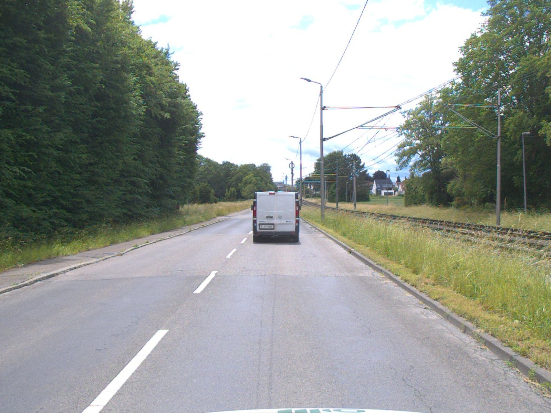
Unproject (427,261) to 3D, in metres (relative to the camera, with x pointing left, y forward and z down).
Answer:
(-3.15, 11.47, 1.09)

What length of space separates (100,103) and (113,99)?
0.60 m

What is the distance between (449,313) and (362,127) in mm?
28386

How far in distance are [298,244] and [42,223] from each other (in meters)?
10.5

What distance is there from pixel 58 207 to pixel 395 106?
20958mm

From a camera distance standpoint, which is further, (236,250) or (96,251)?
(96,251)

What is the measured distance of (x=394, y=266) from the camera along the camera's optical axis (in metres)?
12.1

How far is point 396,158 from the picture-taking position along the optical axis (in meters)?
78.4

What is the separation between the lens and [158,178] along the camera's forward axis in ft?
129

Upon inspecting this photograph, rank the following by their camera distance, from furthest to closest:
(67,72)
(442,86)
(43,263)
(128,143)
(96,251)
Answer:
(442,86) > (128,143) > (67,72) > (96,251) > (43,263)

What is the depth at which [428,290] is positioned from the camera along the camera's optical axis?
9164 mm

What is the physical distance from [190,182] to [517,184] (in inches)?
1146

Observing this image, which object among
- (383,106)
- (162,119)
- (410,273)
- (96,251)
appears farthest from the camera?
(162,119)

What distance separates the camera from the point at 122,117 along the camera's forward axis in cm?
2872

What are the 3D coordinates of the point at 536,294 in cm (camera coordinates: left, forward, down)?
(-315, 664, 102)

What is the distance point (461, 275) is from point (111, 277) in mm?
7245

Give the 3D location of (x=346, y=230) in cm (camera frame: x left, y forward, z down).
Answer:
(-313, 2444, 102)

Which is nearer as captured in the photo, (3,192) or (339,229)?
(3,192)

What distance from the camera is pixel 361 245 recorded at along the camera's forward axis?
60.5ft

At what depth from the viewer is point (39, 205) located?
23.4 meters

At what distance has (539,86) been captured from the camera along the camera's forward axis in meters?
40.5

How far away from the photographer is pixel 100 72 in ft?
80.9

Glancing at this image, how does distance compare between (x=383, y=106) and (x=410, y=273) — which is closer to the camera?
(x=410, y=273)
